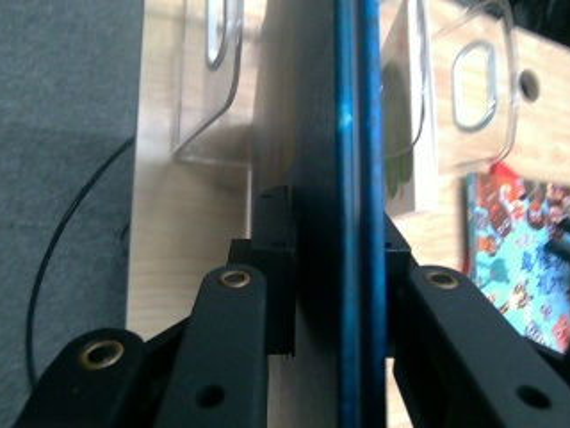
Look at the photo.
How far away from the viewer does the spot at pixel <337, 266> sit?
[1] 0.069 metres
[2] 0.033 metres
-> 1
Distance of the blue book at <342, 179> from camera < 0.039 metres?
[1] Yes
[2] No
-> 2
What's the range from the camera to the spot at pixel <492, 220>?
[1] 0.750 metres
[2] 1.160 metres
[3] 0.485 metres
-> 3
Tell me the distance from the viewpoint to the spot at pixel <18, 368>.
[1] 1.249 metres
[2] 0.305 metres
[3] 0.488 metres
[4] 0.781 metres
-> 4
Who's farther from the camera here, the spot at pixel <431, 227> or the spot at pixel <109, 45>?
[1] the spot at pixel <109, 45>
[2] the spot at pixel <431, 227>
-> 1
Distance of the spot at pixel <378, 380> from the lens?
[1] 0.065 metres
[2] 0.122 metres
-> 1
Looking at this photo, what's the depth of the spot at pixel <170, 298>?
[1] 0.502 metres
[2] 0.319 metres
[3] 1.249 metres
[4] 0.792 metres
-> 2
